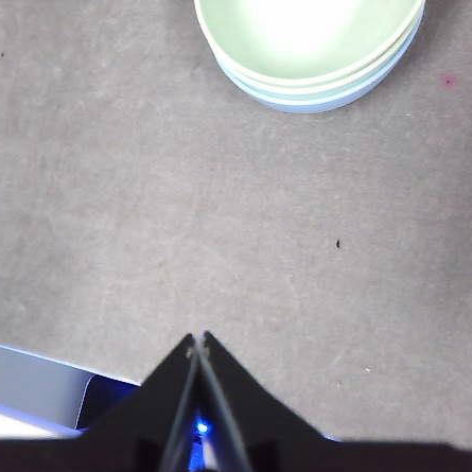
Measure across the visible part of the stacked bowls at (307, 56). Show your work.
True size ~ 11.4 cm
Endpoints: (214, 56), (401, 56)
Size in the image = 401 - 214 = 187 px
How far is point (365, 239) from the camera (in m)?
0.329
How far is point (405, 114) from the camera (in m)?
0.333
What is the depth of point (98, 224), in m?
0.389
